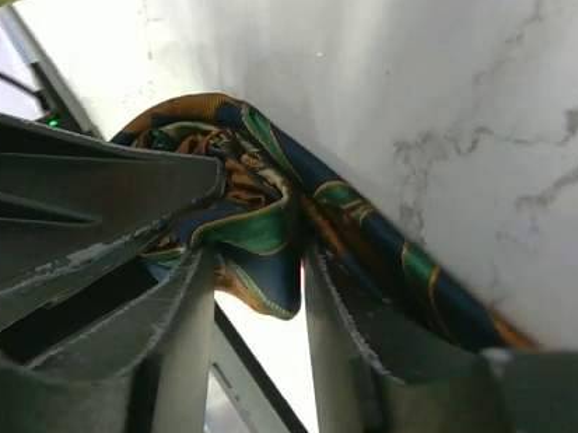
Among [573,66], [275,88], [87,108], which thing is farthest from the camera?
[87,108]

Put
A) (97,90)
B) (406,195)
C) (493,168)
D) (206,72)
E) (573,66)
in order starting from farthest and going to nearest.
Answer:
(97,90) > (206,72) > (406,195) > (493,168) > (573,66)

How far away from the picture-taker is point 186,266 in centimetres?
12.0

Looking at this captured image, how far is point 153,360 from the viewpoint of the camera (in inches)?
2.88

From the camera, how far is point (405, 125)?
10.0cm

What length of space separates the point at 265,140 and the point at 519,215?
0.247ft

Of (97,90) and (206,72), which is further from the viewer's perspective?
(97,90)

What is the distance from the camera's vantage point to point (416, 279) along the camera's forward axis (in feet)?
0.38

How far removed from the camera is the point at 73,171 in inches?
5.81

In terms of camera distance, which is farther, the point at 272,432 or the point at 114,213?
the point at 272,432

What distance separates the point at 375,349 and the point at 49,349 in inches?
4.20

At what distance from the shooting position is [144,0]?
0.19 m

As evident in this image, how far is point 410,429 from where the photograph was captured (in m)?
0.05

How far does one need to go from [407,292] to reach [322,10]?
0.06 m

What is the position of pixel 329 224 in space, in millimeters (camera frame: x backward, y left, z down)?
(-135, -10, 2)

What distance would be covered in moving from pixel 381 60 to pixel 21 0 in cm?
46.6

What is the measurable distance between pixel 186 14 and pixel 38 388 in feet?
0.47

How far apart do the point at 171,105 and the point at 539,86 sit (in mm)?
120

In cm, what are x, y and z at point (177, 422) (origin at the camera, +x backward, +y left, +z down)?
(-7.9, 1.6, 2.9)

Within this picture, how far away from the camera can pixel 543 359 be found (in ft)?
0.12

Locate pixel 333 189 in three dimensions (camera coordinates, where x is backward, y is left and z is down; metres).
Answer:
(-0.129, -0.010, -0.006)

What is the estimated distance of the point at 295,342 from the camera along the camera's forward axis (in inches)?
9.08
